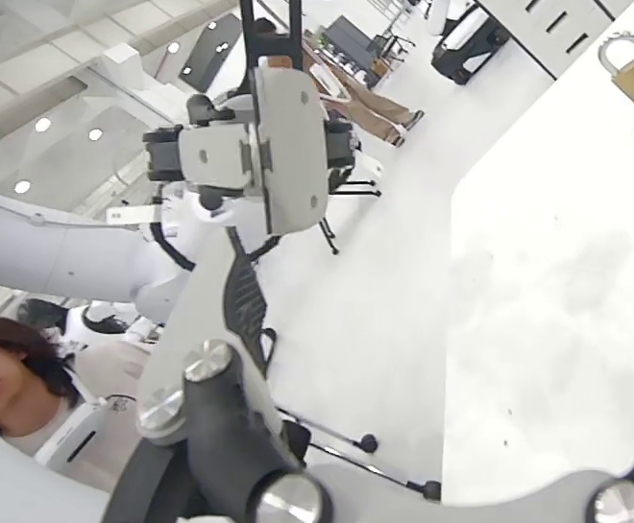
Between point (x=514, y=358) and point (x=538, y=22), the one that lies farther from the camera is point (x=538, y=22).
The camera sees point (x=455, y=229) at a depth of 51.9 cm.
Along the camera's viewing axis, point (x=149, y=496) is 7.9 cm out.
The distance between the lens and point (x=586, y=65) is 42.7 cm.
